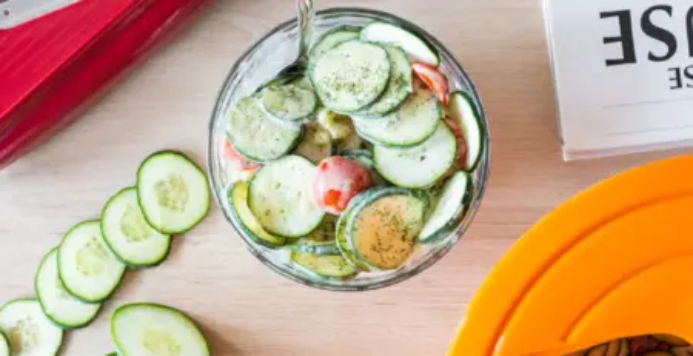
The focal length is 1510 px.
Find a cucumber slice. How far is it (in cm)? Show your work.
Pixel: (404, 122)
Edges: (364, 137), (441, 108)
Apparent size = √((441 - 364)² + (137 - 108)²) = 82 px
Real size ≈ 4.3 cm
Depth = focal length × real size / apparent size = 1510 × 4.3 / 82 = 79.2 cm
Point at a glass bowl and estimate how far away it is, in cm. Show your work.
Pixel: (270, 67)
Edges: (261, 39), (415, 273)
Apparent size = √((415 - 261)² + (273 - 39)²) = 280 px
Real size ≈ 15.5 cm
Depth = focal length × real size / apparent size = 1510 × 15.5 / 280 = 83.6 cm
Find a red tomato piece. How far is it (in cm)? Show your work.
Pixel: (339, 182)
Edges: (316, 201), (362, 165)
Apparent size = √((362 - 316)² + (201 - 165)²) = 58 px
Real size ≈ 3.0 cm
Depth = focal length × real size / apparent size = 1510 × 3.0 / 58 = 78.1 cm
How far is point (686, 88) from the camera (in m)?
0.846
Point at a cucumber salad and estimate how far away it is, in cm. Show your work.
Pixel: (353, 154)
Edges: (242, 231), (451, 87)
Apparent size = √((451 - 242)² + (231 - 87)²) = 254 px
Real size ≈ 13.5 cm
Depth = focal length × real size / apparent size = 1510 × 13.5 / 254 = 80.3 cm
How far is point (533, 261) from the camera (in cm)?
77.6
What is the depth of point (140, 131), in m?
0.866
